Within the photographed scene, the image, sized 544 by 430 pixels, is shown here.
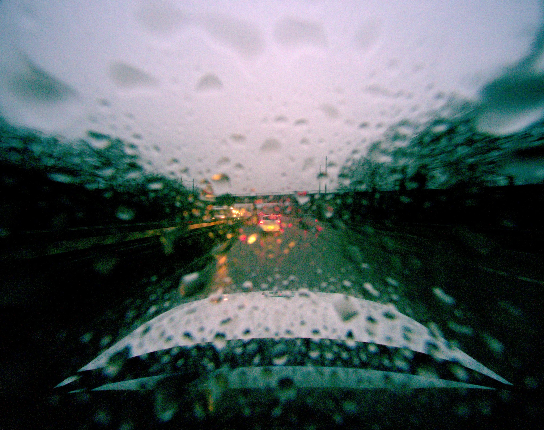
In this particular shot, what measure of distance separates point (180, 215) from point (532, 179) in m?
20.1

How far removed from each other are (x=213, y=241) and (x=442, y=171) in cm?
1382

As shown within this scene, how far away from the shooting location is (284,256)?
738 cm

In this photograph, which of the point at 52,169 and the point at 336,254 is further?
the point at 52,169

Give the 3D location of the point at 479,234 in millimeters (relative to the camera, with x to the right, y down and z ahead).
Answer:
(11420, 1155, 11396)

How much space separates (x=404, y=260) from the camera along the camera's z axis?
6.58 metres

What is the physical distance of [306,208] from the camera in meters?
21.5

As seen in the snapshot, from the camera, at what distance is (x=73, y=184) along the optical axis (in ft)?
66.1

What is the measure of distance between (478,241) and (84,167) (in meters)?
36.3

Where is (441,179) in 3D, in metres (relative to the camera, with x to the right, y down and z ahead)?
(9.82, -2.01, 12.09)

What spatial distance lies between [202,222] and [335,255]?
8.13 meters

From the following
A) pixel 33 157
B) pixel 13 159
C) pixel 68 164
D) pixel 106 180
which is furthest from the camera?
pixel 106 180

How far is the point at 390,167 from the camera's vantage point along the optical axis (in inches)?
1000

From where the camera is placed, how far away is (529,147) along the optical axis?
37.1 feet

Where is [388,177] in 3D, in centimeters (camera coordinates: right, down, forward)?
(1365, -430, 2474)

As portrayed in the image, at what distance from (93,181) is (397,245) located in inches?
1361

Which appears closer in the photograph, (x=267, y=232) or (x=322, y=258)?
(x=322, y=258)

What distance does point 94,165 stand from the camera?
25.5 m

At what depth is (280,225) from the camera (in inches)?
581

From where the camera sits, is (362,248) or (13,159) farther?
(13,159)

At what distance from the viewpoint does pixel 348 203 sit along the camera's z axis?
115 feet

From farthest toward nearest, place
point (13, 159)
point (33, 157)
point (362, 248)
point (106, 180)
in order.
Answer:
point (106, 180)
point (33, 157)
point (13, 159)
point (362, 248)

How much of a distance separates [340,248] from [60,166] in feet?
86.2
